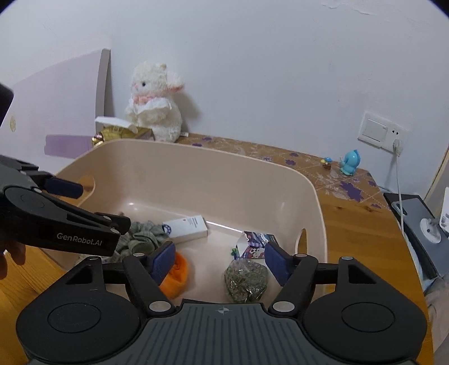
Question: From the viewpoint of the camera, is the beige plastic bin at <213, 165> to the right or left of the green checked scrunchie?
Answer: Right.

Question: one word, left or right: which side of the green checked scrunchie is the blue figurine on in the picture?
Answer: Right.

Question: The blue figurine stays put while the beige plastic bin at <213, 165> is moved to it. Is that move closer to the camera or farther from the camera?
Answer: Farther.

